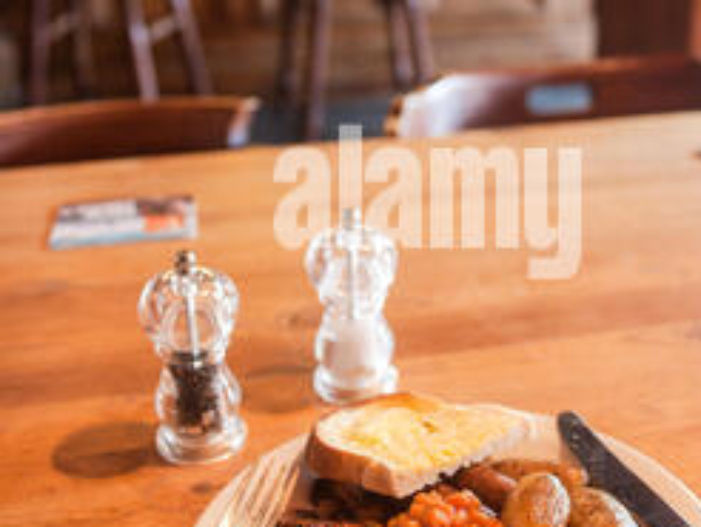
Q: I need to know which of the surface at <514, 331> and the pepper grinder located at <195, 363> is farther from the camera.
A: the surface at <514, 331>
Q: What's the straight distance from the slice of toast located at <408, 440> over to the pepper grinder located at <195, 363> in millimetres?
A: 155 millimetres
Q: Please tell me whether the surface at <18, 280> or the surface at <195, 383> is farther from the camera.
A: the surface at <18, 280>
